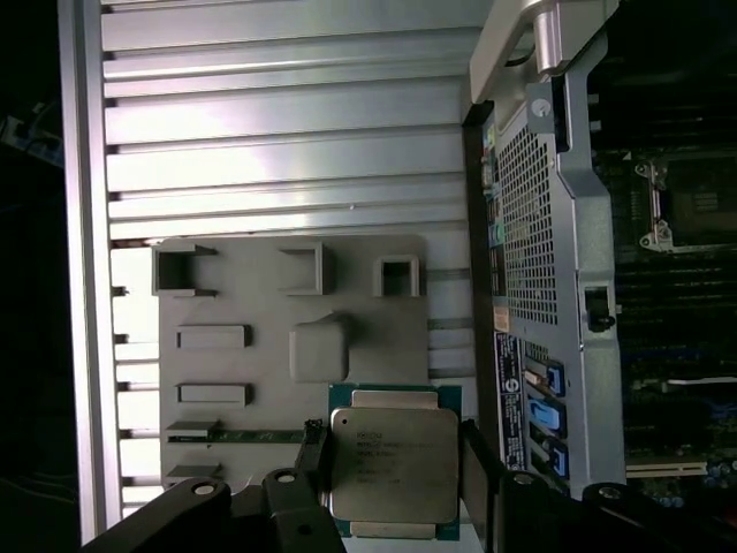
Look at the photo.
**How far is the cpu seen at (392, 462) away from the surface at (100, 207)? (in m) A rough figure will do.**
0.35 meters.

**how about the cpu seen at (392, 462), is it farther than 0.09 meters from the camera
(Y/N)**
Y.

**Find the distance between the grey fixture plate seen at (232, 300) and the camera. (in m) A rough figure will do.**
0.37 meters.

